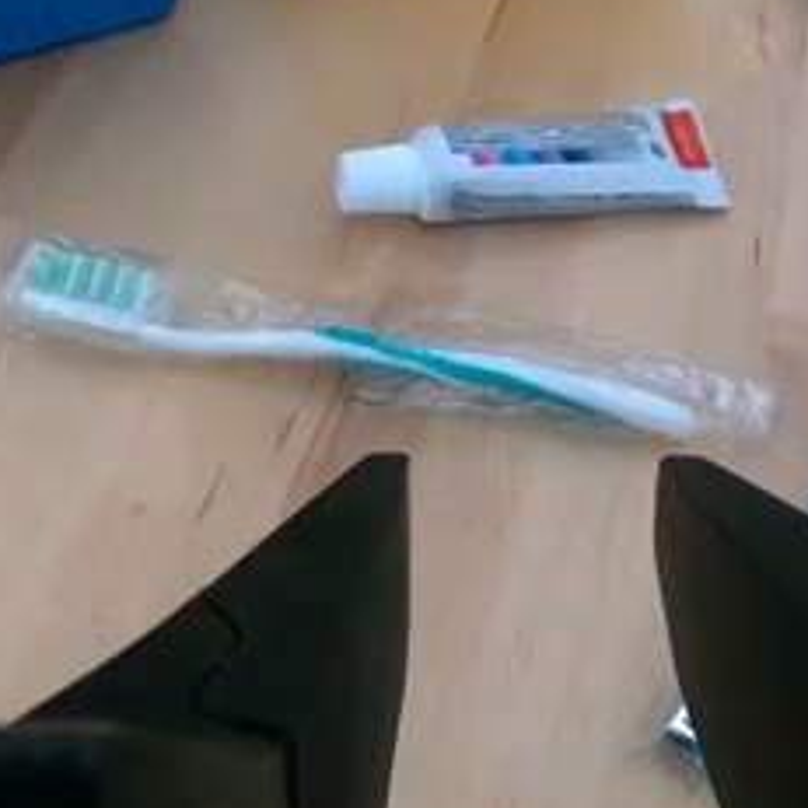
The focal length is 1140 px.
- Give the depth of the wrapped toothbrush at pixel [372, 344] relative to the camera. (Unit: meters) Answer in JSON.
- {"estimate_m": 0.262}
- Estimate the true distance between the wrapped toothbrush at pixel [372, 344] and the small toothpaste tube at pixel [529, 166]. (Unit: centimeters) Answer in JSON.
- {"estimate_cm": 6.1}
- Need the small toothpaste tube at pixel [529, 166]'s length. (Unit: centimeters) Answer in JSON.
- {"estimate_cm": 10.1}
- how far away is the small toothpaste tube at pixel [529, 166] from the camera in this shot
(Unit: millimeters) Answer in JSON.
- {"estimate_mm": 282}
